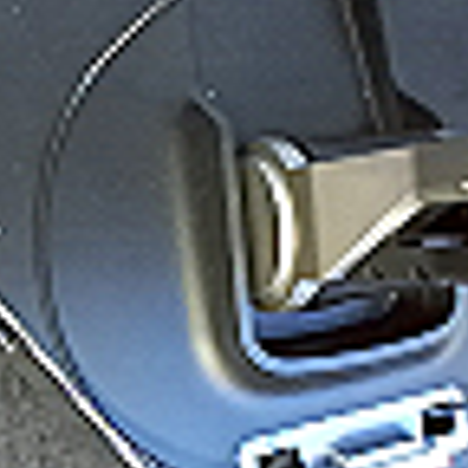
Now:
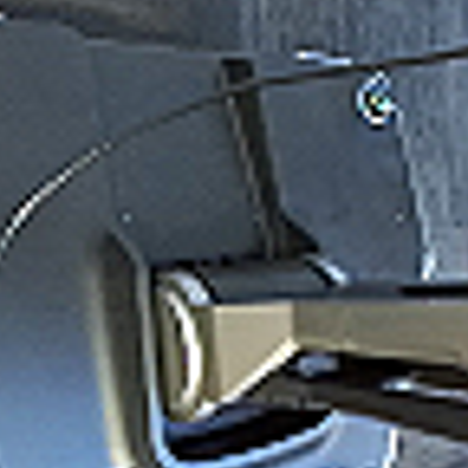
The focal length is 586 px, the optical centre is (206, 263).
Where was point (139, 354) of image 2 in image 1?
[226, 234]
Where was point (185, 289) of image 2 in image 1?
[276, 150]
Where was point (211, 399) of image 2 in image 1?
[308, 277]
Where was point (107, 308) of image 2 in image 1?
[189, 183]
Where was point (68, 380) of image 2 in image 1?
[146, 260]
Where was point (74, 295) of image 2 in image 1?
[152, 168]
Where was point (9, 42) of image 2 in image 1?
out of view
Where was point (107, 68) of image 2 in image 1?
out of view
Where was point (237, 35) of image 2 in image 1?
out of view
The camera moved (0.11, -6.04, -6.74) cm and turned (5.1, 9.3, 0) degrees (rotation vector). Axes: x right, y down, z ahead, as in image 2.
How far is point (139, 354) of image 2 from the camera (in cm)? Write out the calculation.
In image 1: (226, 234)
Lens distortion: small
Without the rotation = (226, 234) rotated by (-5.1, -9.3, 0) degrees = (130, 286)
Disparity in y = 286 - 354 = -68 px
Pixels from centre = 286 - 263 = 23 px
Depth = (focal length · move down - pixels from centre · move ahead) / disparity = (586 · (-6.04) - 23 · (-6.74)) / (-68) = (-3539.44 - (-155.02)) / (-68) = -3384.42 / (-68) = 49.8 cm
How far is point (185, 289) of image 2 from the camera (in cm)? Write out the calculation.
In image 1: (276, 150)
Lens distortion: small
Without the rotation = (276, 150) rotated by (-5.1, -9.3, 0) degrees = (180, 204)
Disparity in y = 204 - 289 = -85 px
Pixels from centre = 204 - 263 = -59 px
Depth = (focal length · move down - pixels from centre · move ahead) / disparity = (586 · (-6.04) - (-59) · (-6.74)) / (-85) = (-3539.44 - 397.66) / (-85) = -3937.1 / (-85) = 46.3 cm
